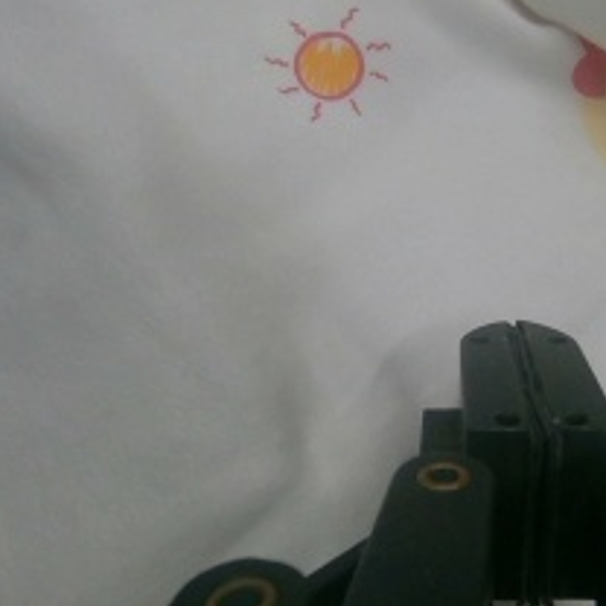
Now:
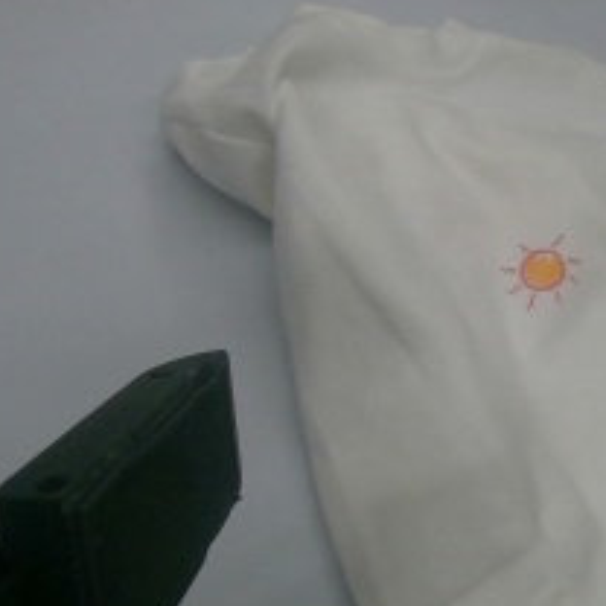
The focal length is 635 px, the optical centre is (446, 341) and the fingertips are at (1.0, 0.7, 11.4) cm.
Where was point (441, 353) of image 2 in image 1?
[97, 185]
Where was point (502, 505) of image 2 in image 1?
[218, 437]
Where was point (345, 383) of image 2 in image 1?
out of view
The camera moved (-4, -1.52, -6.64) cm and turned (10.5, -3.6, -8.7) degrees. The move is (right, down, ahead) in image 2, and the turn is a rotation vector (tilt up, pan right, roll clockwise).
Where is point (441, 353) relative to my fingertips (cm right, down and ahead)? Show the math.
In image 1: (97, 185)
Lens distortion: small
Corrected for the turn = (97, 185) rotated by (-10.5, 3.6, 8.7) degrees = (175, 262)
Shift in x = 175 - 441 = -266 px
Pixels from centre = 175 - 446 = -271 px
Depth = (focal length * move right - pixels from centre * move ahead) / shift = (635 * (-4) - (-271) * (-6.64)) / (-266) = (-2540 - 1799.44) / (-266) = -4339.44 / (-266) = 16.3 cm
Right of the camera = (x - centre x) * depth / focal length = (441 - 446) * 16.3 / 635 = -0.1 cm
Down from the camera = (y - centre y) * depth / focal length = (353 - 341) * 16.3 / 635 = 0.3 cm
From the fingertips = (right, down, depth) - fingertips = (-0.1, 0.3, 16.3) - (1.0, 0.7, 11.4) = (-1.1, -0.4, 4.9) cm
Between the fingers? no
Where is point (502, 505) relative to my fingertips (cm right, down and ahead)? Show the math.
In image 1: (218, 437)
Lens distortion: small
Corrected for the turn = (218, 437) rotated by (-10.5, 3.6, 8.7) degrees = (233, 523)
Shift in x = 233 - 502 = -269 px
Pixels from centre = 233 - 446 = -213 px
Depth = (focal length * move right - pixels from centre * move ahead) / shift = (635 * (-4) - (-213) * (-6.64)) / (-269) = (-2540 - 1414.32) / (-269) = -3954.32 / (-269) = 14.7 cm
Right of the camera = (x - centre x) * depth / focal length = (502 - 446) * 14.7 / 635 = 1.3 cm
Down from the camera = (y - centre y) * depth / focal length = (505 - 341) * 14.7 / 635 = 3.8 cm
From the fingertips = (right, down, depth) - fingertips = (1.3, 3.8, 14.7) - (1.0, 0.7, 11.4) = (0.3, 3.1, 3.3) cm
Between the fingers? no
